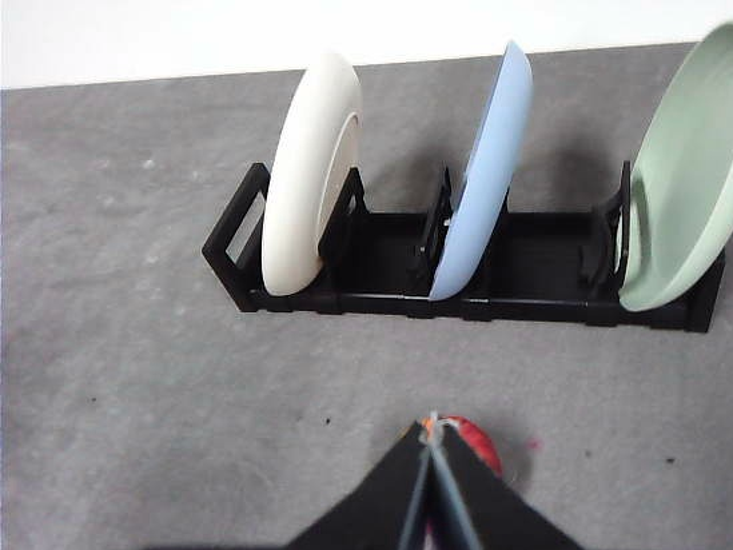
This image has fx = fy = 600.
1. How far is the yellow plate located at x=311, y=171 away from the blue plate located at x=481, y=168 (mm)? Roughly is fine.
120 mm.
